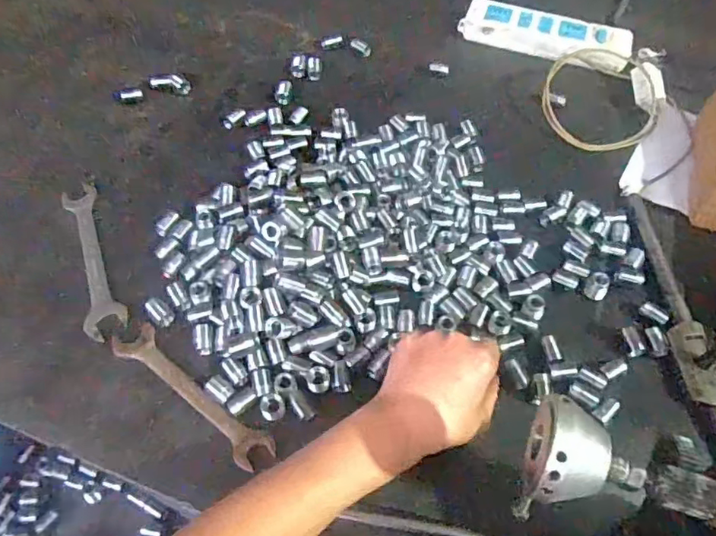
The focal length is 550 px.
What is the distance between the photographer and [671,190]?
0.593 metres

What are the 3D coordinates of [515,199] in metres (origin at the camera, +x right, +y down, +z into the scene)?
(0.164, -0.072, 0.573)

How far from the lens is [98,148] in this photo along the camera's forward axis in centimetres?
61.1

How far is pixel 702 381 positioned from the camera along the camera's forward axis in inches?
18.40

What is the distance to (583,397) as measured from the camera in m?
0.457

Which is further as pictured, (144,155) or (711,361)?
(144,155)

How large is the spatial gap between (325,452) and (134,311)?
0.810ft

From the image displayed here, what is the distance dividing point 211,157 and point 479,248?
1.003 ft

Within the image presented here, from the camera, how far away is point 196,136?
24.89 inches

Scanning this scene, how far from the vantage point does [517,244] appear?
0.538 m

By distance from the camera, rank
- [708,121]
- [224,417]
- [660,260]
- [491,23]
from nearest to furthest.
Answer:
[224,417] → [660,260] → [708,121] → [491,23]

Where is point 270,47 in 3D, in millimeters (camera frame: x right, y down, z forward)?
(-115, -291, 726)

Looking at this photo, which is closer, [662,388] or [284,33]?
[662,388]

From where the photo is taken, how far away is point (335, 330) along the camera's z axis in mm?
476

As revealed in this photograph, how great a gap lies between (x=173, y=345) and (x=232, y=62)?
1.298 feet

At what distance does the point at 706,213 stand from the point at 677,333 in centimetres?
15.9

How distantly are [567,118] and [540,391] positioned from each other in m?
0.392

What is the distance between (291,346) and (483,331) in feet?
0.559

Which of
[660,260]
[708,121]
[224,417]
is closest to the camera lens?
[224,417]

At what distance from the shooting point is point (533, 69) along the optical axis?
27.46 inches

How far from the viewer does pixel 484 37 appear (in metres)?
0.707

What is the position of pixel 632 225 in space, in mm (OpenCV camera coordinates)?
(283, -44, 566)

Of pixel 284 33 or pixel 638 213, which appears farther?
pixel 284 33
